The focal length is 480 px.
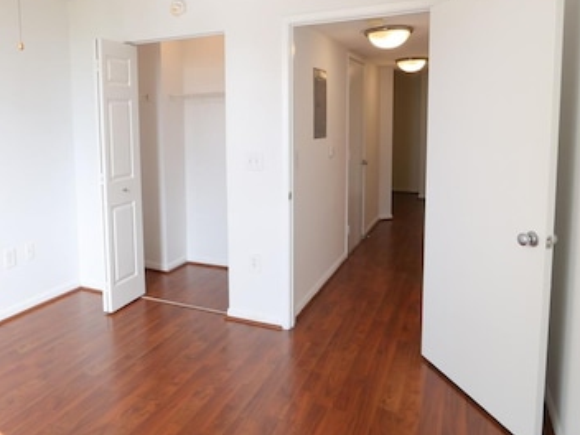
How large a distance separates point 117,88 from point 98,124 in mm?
336

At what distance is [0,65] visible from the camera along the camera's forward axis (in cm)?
297

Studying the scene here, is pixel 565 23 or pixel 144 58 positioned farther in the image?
pixel 144 58

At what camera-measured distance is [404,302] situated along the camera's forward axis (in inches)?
155

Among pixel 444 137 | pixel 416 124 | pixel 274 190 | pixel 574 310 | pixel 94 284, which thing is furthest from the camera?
pixel 416 124

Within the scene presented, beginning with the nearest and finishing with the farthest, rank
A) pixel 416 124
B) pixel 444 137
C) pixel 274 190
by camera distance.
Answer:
pixel 444 137
pixel 274 190
pixel 416 124

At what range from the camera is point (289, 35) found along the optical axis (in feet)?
9.70

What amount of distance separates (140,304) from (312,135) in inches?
74.0

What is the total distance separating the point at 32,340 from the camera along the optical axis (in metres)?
3.00

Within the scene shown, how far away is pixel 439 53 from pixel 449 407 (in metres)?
1.78

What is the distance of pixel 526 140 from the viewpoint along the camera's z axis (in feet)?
7.04

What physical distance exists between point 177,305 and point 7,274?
4.20 ft

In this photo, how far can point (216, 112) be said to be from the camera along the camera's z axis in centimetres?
440

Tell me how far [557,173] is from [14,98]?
331cm

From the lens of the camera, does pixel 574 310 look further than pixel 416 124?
No

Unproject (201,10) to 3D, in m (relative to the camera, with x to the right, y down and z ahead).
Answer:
(-0.61, -1.43, 3.10)

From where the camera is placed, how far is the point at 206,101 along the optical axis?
14.5 ft

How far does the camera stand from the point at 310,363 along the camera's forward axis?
293 cm

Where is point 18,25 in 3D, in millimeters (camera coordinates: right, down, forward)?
(-1964, -1394, 3064)

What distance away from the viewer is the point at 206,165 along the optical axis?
453 centimetres

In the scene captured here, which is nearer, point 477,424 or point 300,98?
point 477,424

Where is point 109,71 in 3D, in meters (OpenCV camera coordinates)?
(-1.31, -1.06, 3.20)

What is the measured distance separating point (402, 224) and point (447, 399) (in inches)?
168
